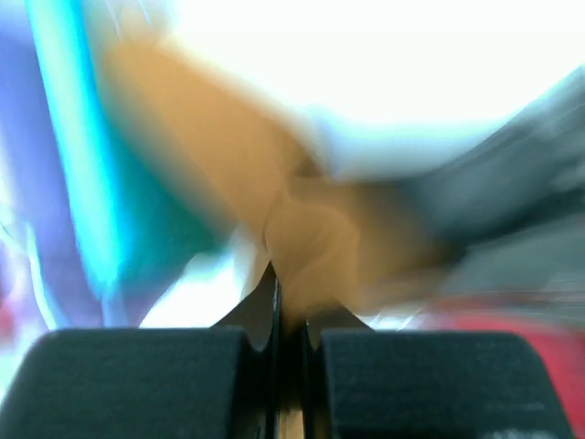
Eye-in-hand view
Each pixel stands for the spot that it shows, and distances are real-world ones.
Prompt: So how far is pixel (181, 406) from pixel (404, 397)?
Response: 0.7in

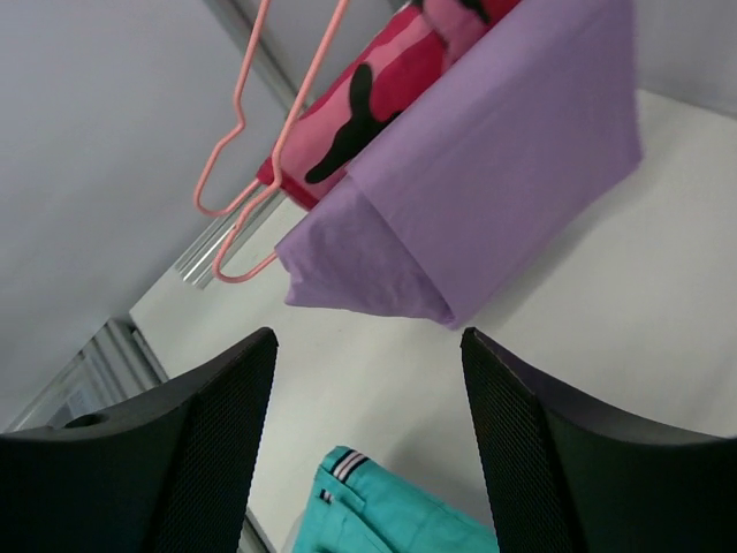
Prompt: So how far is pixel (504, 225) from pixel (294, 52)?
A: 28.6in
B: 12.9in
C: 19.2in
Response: C

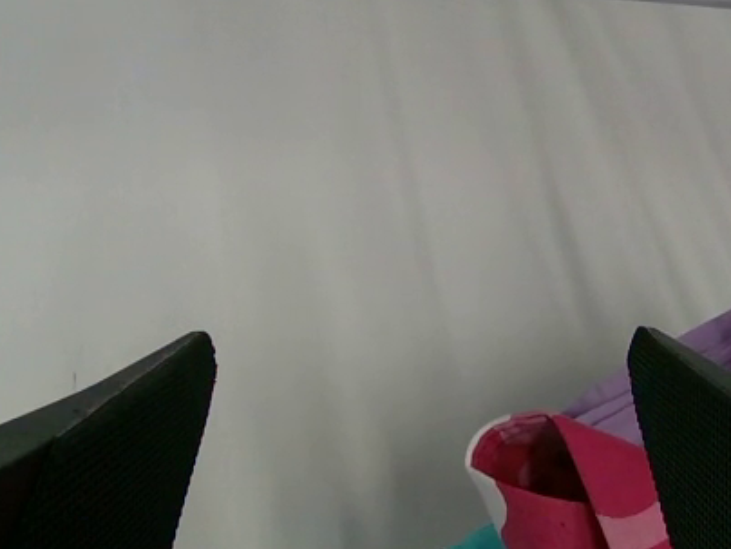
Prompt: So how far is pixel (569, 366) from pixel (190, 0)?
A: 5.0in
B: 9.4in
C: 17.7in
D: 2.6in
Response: C

